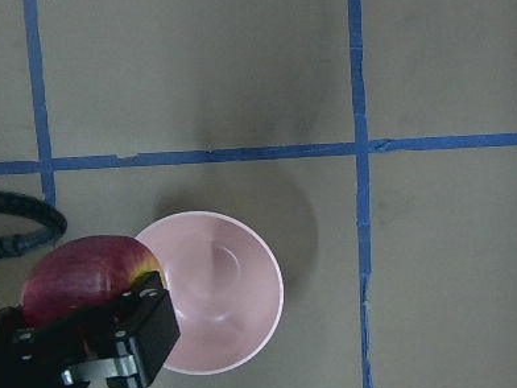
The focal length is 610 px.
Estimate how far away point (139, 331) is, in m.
0.28
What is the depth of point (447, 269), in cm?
49.2
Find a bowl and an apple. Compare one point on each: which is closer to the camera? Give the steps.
Bowl: at (219, 267), depth ≈ 48.4 cm
Apple: at (90, 269), depth ≈ 31.1 cm
Depths: 31.1 < 48.4
Closer: apple
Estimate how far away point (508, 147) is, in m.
0.48
